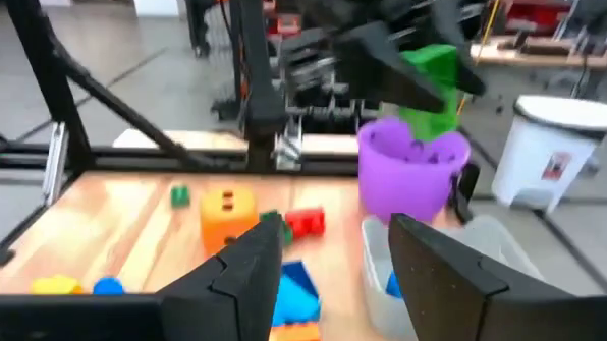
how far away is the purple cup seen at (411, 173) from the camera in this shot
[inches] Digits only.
19
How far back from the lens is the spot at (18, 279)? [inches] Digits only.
18
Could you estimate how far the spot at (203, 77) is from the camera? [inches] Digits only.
142
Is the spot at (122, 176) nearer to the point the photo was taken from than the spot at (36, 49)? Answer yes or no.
No
